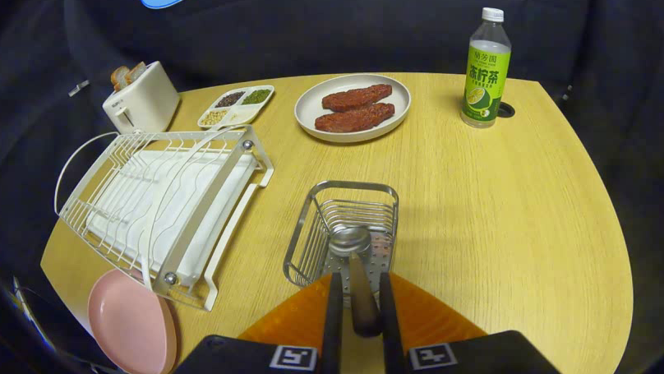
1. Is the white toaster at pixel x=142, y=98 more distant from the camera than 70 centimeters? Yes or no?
no
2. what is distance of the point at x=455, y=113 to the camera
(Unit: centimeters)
39.5
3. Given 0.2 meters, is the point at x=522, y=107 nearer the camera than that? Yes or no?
no
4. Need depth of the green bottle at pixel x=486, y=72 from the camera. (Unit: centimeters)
28.9
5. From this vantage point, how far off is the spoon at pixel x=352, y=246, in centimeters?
25.8
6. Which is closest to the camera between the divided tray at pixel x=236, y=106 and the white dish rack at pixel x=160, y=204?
white dish rack
